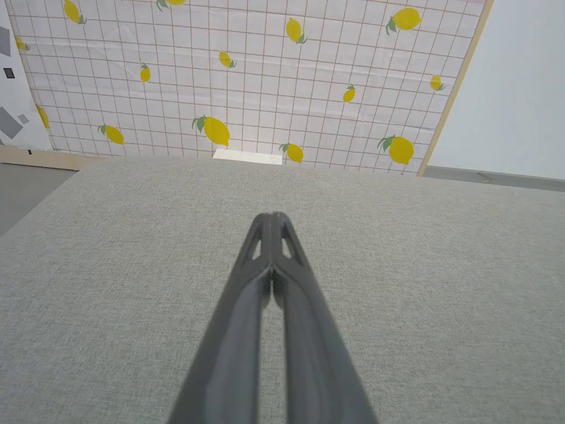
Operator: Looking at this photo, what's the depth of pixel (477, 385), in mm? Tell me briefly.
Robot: I'd say 198 millimeters.
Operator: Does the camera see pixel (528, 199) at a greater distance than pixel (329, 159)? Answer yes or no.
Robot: No
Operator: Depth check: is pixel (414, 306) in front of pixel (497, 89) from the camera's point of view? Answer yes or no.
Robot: Yes
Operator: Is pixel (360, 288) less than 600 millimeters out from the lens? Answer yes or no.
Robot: Yes
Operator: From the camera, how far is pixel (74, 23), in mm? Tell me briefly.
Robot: I'd estimate 715 millimeters.
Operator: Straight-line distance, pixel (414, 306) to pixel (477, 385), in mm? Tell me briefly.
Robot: Just about 63 millimeters.
